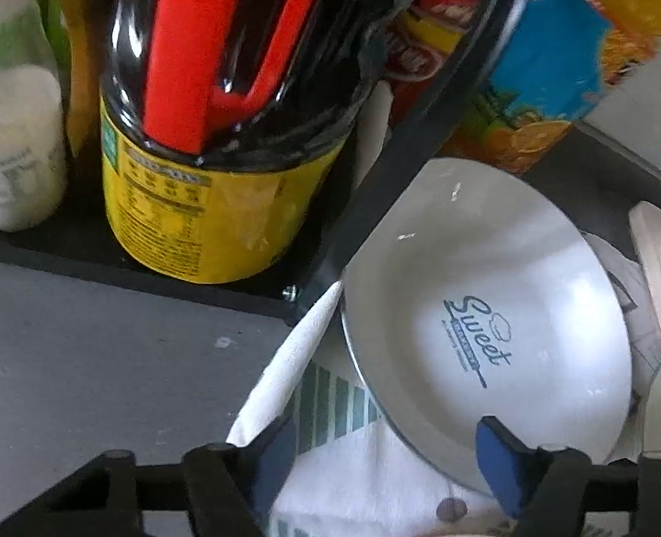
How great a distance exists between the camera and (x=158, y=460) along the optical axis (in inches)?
7.21

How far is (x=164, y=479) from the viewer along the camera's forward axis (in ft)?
0.274

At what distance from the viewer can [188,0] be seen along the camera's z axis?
0.093 m

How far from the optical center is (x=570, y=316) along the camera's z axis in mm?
283

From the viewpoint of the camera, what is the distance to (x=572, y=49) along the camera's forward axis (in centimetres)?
21.1

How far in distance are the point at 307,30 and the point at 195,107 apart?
0.038 m

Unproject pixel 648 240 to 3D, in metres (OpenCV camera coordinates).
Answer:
(0.286, -0.032, 0.358)

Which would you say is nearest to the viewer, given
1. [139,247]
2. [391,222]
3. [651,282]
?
[139,247]

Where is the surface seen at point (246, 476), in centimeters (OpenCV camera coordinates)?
(-1.9, 4.5, 9.5)

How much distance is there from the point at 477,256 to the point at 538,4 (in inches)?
6.38

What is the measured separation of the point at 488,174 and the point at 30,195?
0.253m

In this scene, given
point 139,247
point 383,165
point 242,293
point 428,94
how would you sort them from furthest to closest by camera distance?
point 242,293, point 139,247, point 383,165, point 428,94

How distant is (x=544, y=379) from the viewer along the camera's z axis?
0.266 metres

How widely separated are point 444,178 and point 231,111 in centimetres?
16.1

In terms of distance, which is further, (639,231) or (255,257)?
(639,231)

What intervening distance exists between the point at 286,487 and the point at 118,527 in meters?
0.140

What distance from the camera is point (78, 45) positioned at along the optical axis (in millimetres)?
149

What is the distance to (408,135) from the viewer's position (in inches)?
4.81

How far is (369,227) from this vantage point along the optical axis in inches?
6.25

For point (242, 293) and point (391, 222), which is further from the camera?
point (391, 222)

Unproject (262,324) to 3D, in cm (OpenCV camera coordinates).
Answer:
(-3.3, 2.7, 22.9)

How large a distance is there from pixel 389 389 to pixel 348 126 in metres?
0.120
